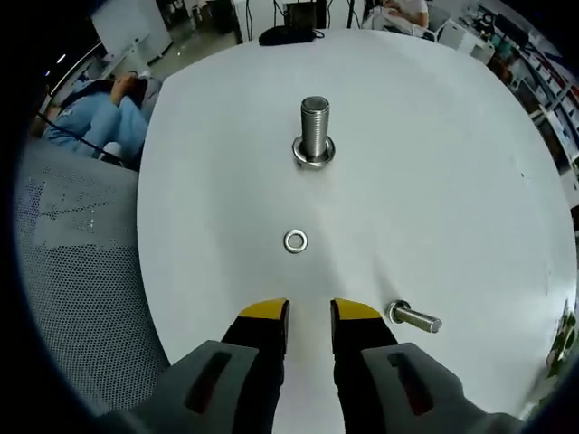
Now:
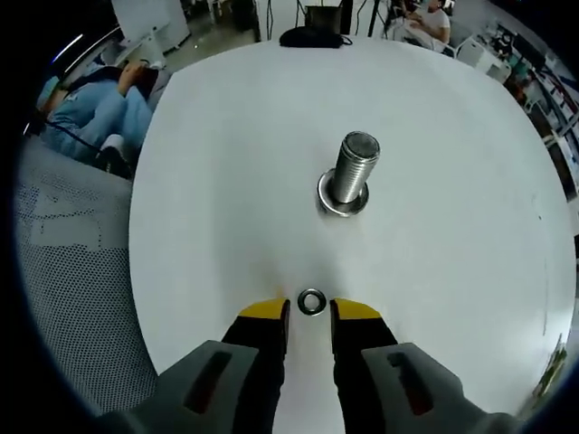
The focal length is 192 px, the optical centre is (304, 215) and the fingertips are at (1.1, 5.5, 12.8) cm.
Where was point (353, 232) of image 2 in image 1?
[326, 181]
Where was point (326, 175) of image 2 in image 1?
[298, 139]
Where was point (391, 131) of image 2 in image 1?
[366, 111]
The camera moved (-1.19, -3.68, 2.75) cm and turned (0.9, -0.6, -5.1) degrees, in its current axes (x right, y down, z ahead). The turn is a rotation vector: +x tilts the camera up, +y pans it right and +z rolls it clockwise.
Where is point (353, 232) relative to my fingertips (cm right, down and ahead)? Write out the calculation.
In image 1: (326, 181)
Lens distortion: small
Without the rotation = (326, 181) rotated by (-0.9, 0.6, 5.1) degrees = (331, 186)
Shift in y = 186 − 232 = -46 px
Pixels from centre = 186 − 215 = -29 px
Depth = (focal length × move down − pixels from centre × move ahead) ÷ shift = (192 × (-3.68) − (-29) × 2.75) ÷ (-46) = (-706.56 − (-79.75)) ÷ (-46) = -626.81 ÷ (-46) = 13.6 cm
Right of the camera = (x − centre x) × depth ÷ focal length = (353 − 304) × 13.6 ÷ 192 = 3.5 cm
Down from the camera = (y − centre y) × depth ÷ focal length = (232 − 215) × 13.6 ÷ 192 = 1.2 cm
From the fingertips = (right, down, depth) − fingertips = (3.5, 1.2, 13.6) − (1.1, 5.5, 12.8) = (2.4, -4.3, 0.8) cm
If I closed now, would that point be between the fingertips? no
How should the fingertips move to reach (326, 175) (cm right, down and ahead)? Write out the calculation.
In image 1: (298, 139)
Lens distortion: too large to triangulate
Depth ≈ 13.4 cm
Right of the camera = (x − centre x) × depth ÷ focal length = (326 − 304) × 13.4 ÷ 192 = 1.5 cm
Down from the camera = (y − centre y) × depth ÷ focal length = (175 − 215) × 13.4 ÷ 192 = -2.8 cm
From the fingertips = (right, down, depth) − fingertips = (1.5, -2.8, 13.4) − (1.1, 5.5, 12.8) = (0.4, -8.3, 0.6) cm
If I closed now, would that point be between the fingertips? no
